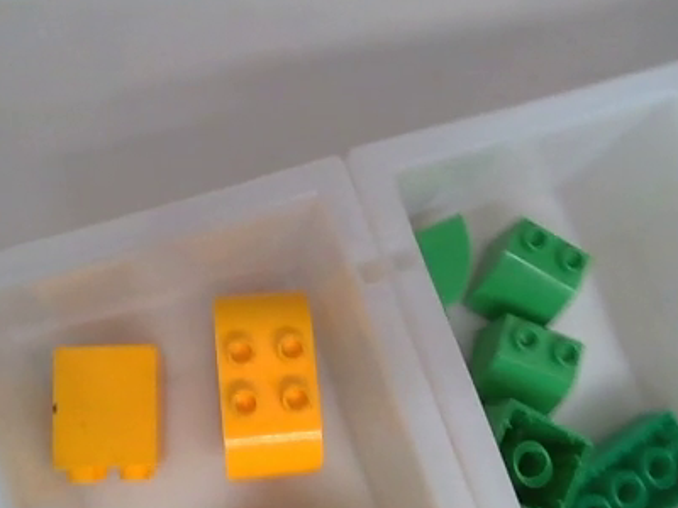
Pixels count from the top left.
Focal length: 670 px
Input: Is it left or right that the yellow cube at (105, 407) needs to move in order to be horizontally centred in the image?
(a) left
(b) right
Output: (b) right
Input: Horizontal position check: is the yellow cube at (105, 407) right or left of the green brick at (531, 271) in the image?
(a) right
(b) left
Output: (b) left
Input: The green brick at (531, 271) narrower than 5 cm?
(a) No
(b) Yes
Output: (b) Yes
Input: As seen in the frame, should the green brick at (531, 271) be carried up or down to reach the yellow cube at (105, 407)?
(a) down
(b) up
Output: (a) down
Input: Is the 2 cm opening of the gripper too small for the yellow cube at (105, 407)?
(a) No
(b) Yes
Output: (b) Yes
